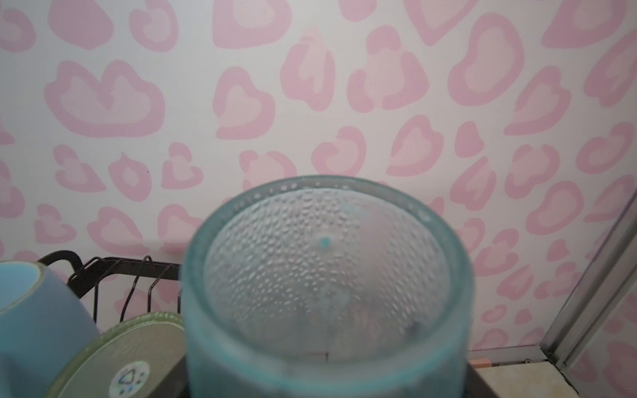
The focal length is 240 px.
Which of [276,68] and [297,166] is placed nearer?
[276,68]

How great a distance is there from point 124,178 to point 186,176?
64 millimetres

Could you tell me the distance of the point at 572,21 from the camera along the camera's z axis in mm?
218

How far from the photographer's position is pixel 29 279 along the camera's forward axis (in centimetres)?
12.3

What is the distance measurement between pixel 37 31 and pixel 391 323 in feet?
1.08

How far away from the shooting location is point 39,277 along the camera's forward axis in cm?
12.4

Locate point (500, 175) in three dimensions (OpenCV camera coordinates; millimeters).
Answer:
(210, -25, 280)

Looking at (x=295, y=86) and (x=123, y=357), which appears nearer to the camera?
(x=123, y=357)

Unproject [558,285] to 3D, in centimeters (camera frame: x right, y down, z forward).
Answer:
(36.3, 12.3, 36.8)

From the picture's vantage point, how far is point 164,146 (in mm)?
243

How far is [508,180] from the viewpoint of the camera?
11.15 inches

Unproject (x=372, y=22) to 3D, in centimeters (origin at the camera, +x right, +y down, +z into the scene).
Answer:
(4.7, -14.4, 21.1)

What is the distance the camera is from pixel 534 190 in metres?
0.29

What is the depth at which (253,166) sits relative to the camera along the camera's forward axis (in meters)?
0.26

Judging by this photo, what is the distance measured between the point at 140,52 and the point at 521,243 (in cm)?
47.5

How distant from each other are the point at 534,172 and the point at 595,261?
188 millimetres

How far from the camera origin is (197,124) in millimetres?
237

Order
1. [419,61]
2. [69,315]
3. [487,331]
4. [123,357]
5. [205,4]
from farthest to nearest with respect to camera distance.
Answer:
1. [487,331]
2. [419,61]
3. [205,4]
4. [69,315]
5. [123,357]

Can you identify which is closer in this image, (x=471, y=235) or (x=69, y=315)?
(x=69, y=315)

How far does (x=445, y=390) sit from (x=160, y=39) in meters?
0.28

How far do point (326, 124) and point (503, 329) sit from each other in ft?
1.42

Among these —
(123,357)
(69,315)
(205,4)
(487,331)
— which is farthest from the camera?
(487,331)

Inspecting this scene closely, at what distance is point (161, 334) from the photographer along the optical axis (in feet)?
0.35
